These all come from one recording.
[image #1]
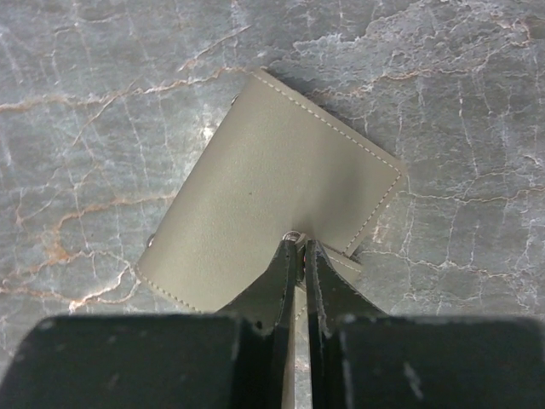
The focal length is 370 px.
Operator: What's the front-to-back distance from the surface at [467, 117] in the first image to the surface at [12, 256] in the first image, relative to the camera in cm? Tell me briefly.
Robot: That's about 4 cm.
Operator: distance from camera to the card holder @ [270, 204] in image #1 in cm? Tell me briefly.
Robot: About 16 cm.
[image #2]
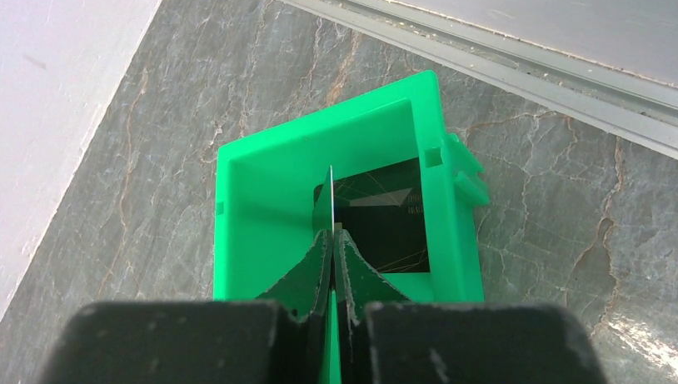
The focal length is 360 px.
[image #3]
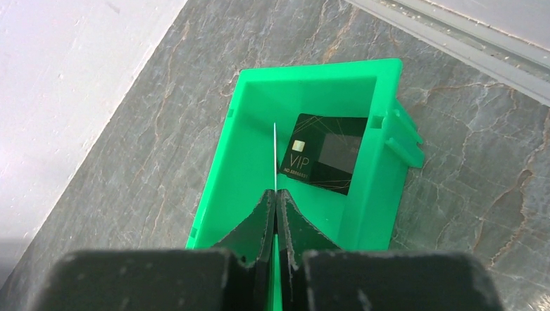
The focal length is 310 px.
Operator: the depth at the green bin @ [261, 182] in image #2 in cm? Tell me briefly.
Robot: I'd say 20 cm.
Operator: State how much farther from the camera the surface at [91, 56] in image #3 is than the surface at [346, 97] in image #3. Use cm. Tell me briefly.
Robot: Something like 29 cm.
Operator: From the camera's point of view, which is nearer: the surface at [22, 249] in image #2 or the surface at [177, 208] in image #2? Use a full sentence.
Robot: The surface at [177, 208] in image #2 is closer to the camera.
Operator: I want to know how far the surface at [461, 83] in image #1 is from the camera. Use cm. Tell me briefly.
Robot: The surface at [461, 83] in image #1 sits about 15 cm away.
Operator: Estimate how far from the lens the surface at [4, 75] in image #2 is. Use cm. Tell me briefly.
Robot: Roughly 38 cm from the viewpoint.
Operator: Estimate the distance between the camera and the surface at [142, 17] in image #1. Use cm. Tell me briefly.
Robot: The surface at [142, 17] in image #1 sits about 16 cm away.
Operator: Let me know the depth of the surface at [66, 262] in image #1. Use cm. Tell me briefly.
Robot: Its depth is about 19 cm.
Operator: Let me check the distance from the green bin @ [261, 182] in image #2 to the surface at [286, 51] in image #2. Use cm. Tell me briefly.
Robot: Around 15 cm, point to point.
